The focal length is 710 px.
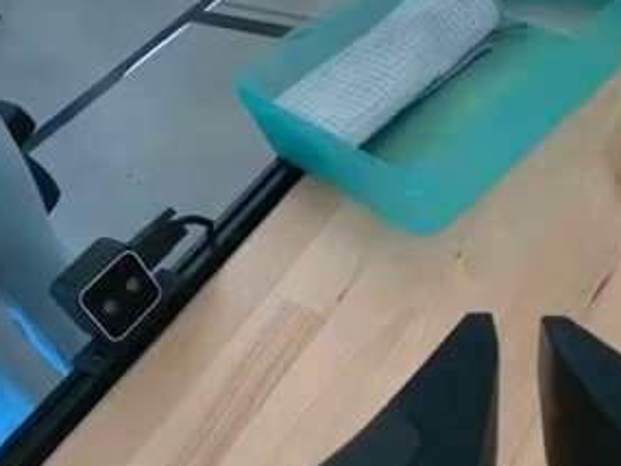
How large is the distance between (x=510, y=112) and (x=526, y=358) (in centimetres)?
16.5

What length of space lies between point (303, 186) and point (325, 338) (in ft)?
0.461

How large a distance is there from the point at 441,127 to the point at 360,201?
0.087 meters

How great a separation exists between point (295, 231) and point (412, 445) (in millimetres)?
426

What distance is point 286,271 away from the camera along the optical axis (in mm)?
468

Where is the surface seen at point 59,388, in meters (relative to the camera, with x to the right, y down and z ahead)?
(-0.143, 0.091, 0.447)

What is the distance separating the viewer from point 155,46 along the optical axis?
2.385 m

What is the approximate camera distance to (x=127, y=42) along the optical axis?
2.520m

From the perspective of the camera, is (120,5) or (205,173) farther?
(120,5)

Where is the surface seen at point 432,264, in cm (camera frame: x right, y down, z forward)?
(7.6, 2.0, 43.7)

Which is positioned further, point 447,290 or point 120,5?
point 120,5

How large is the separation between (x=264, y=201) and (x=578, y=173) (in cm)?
21.8

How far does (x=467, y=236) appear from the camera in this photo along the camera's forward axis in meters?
0.445

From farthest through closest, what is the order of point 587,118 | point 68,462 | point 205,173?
point 205,173, point 587,118, point 68,462

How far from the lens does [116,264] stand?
435mm

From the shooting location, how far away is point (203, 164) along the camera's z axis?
186.8 centimetres

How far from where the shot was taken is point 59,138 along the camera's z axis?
2.125 metres

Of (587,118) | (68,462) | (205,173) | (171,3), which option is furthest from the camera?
(171,3)

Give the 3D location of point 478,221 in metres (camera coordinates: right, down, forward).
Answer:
(0.109, -0.008, 0.452)

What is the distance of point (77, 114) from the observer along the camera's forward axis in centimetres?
220.6

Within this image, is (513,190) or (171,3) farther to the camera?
(171,3)

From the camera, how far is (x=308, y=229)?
49.0 cm

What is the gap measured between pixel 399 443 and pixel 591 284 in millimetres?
361
